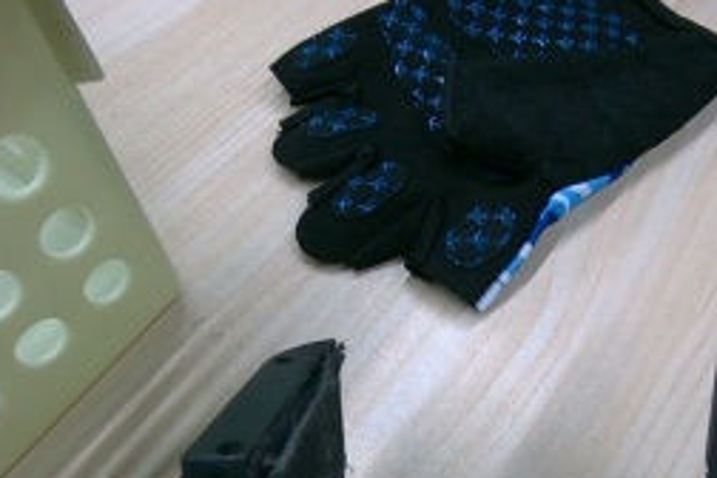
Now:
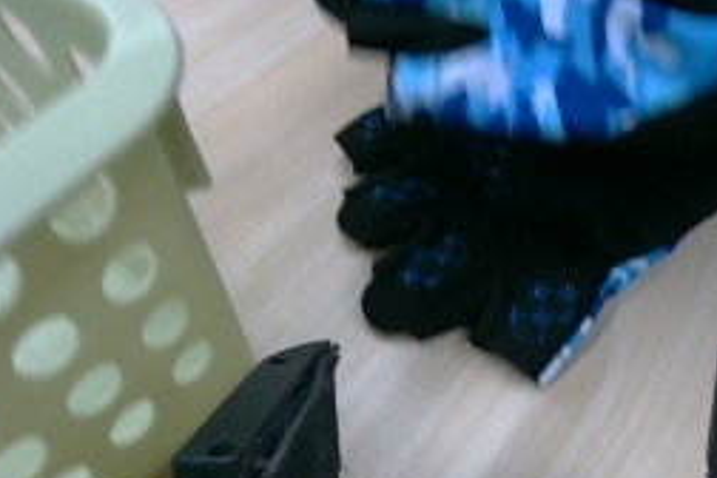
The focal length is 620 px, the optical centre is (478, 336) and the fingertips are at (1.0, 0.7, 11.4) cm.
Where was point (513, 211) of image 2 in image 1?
[452, 137]
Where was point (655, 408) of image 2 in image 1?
[598, 332]
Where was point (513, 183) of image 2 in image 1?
[453, 109]
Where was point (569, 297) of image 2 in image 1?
[507, 221]
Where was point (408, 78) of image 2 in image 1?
out of view
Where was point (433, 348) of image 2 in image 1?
[370, 278]
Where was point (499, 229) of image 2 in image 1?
[437, 155]
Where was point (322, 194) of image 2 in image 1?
[258, 126]
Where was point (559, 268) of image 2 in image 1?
[497, 193]
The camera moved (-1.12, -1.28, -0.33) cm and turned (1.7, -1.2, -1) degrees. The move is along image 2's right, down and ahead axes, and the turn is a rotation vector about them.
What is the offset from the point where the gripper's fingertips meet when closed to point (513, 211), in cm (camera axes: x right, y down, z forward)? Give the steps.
Match in image 1: (452, 137)
Lens distortion: small
Corrected for the turn = (452, 137) rotated by (-1.7, 1.2, 1) degrees = (468, 157)
Shift in y = 157 - 211 = -54 px
Pixels from centre = 157 - 336 = -179 px
Depth = (focal length * move down - pixels from centre * move ahead) / shift = (620 * (-1.28) - (-179) * (-0.33)) / (-54) = (-793.6 - 59.07) / (-54) = -852.67 / (-54) = 15.8 cm
Right of the camera = (x - centre x) * depth / focal length = (513 - 478) * 15.8 / 620 = 0.9 cm
Down from the camera = (y - centre y) * depth / focal length = (211 - 336) * 15.8 / 620 = -3.2 cm
Offset = (right, down, depth) - fingertips = (0.9, -3.2, 15.8) - (1.0, 0.7, 11.4) = (-0.1, -3.9, 4.4) cm
Between the fingers? no
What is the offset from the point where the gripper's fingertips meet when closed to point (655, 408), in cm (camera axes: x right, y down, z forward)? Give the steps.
Match in image 1: (598, 332)
Lens distortion: small
Corrected for the turn = (598, 332) rotated by (-1.7, 1.2, 1) degrees = (611, 353)
Shift in y = 353 - 408 = -55 px
Pixels from centre = 353 - 336 = 17 px
Depth = (focal length * move down - pixels from centre * move ahead) / shift = (620 * (-1.28) - 17 * (-0.33)) / (-55) = (-793.6 - (-5.61)) / (-55) = -787.99 / (-55) = 14.3 cm
Right of the camera = (x - centre x) * depth / focal length = (655 - 478) * 14.3 / 620 = 4.1 cm
Down from the camera = (y - centre y) * depth / focal length = (408 - 336) * 14.3 / 620 = 1.7 cm
Offset = (right, down, depth) - fingertips = (4.1, 1.7, 14.3) - (1.0, 0.7, 11.4) = (3.1, 1.0, 2.9) cm
Between the fingers? no
